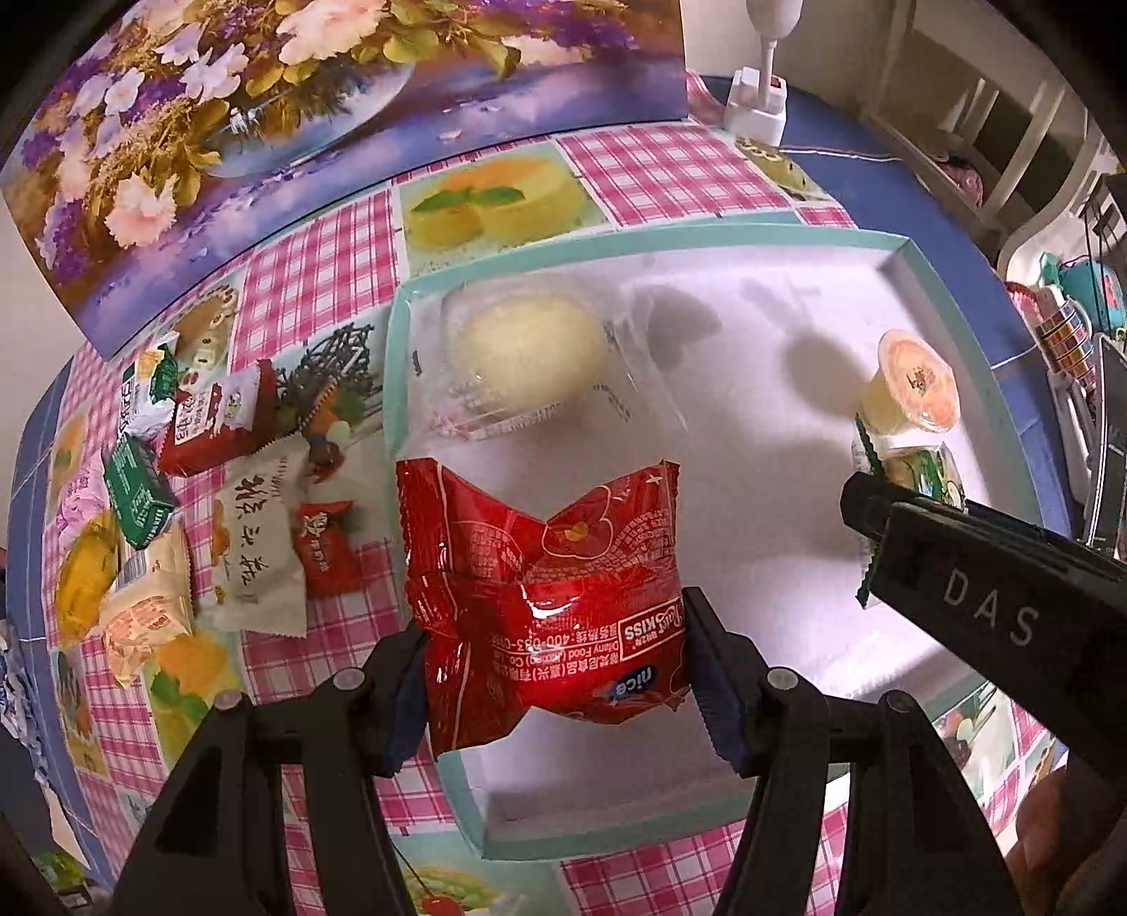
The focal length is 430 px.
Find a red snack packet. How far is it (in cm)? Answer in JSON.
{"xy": [561, 615], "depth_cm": 8.2}
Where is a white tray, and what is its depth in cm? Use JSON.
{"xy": [768, 323], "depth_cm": 18.6}
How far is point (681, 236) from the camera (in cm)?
17.8
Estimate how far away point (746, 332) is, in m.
0.185
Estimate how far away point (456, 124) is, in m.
0.225
